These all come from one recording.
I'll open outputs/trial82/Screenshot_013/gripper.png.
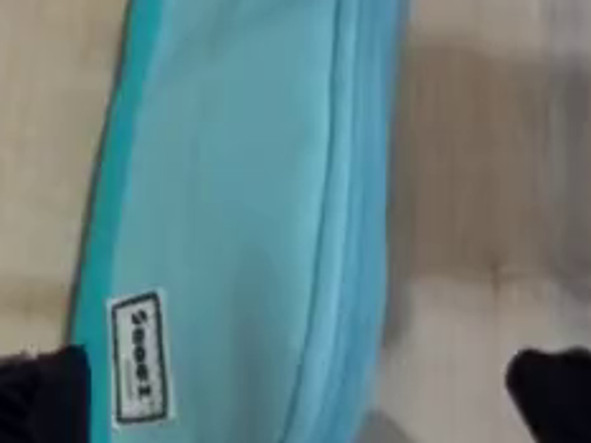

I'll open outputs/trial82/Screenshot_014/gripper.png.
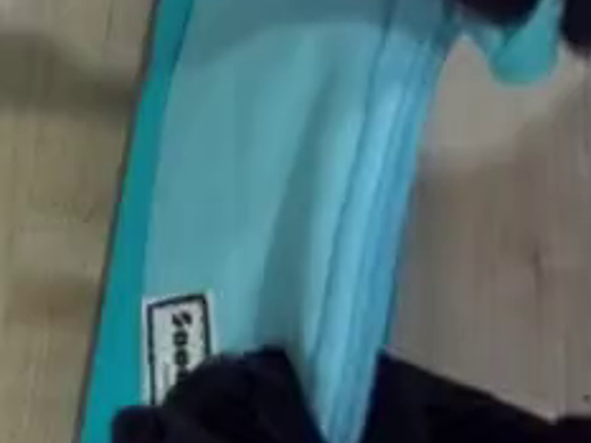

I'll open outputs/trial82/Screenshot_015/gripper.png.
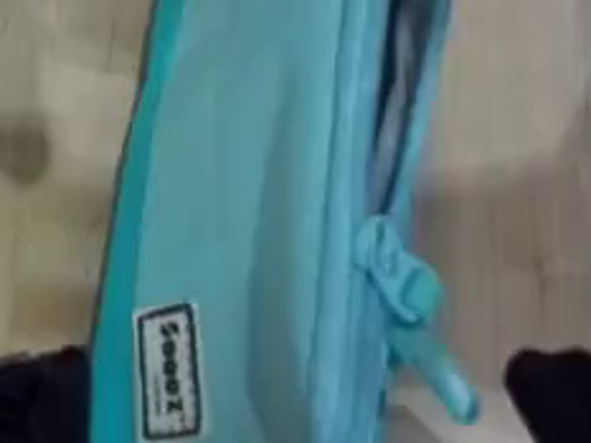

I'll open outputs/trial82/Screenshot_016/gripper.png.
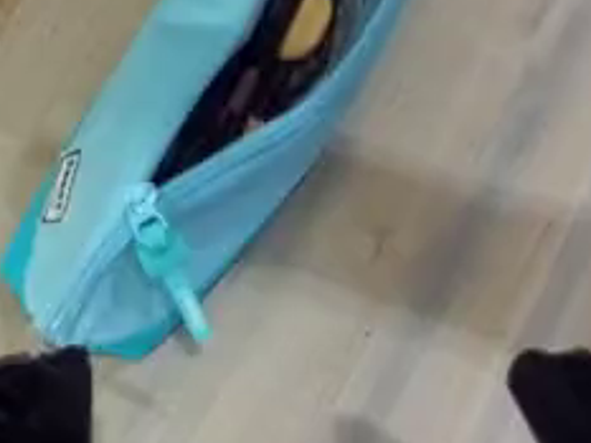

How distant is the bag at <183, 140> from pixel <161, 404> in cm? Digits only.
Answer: 12
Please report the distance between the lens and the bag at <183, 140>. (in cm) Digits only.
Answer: 36
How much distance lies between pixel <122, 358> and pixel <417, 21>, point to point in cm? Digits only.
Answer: 22
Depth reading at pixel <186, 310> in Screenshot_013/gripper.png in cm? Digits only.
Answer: 22
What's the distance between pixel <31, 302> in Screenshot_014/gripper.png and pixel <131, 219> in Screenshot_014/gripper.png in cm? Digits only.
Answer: 4
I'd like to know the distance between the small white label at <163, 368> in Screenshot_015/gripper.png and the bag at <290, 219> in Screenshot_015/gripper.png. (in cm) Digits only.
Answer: 5
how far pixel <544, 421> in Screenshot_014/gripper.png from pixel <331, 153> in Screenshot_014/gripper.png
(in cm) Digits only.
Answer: 7
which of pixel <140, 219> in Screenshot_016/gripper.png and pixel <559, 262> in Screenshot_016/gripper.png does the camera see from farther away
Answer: pixel <559, 262> in Screenshot_016/gripper.png
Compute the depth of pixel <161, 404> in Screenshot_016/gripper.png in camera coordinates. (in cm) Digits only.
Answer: 40
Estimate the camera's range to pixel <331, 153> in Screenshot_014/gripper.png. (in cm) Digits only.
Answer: 20
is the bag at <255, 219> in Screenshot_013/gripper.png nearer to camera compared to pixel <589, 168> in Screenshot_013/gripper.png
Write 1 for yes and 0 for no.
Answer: 1
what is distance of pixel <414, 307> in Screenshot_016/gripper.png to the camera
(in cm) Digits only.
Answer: 44
